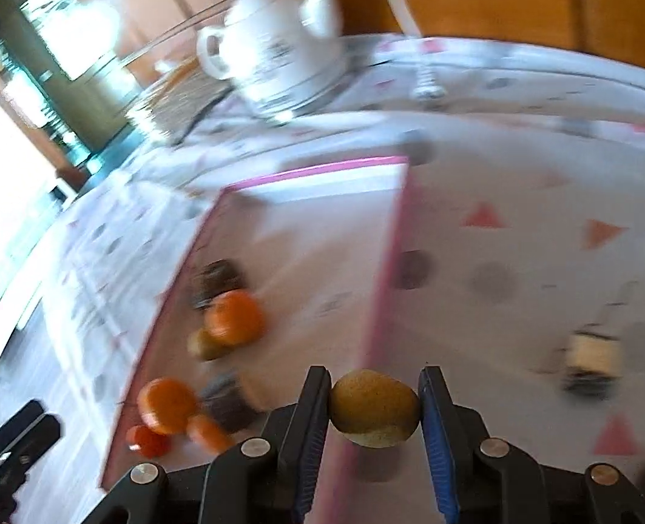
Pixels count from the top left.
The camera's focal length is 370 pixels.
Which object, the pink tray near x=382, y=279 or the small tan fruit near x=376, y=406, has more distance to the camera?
pink tray
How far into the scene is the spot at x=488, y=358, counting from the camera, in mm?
186
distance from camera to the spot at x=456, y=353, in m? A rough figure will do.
0.20
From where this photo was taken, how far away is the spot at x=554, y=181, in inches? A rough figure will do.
9
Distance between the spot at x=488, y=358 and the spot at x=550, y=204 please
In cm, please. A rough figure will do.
12
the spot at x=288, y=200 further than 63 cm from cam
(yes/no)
no
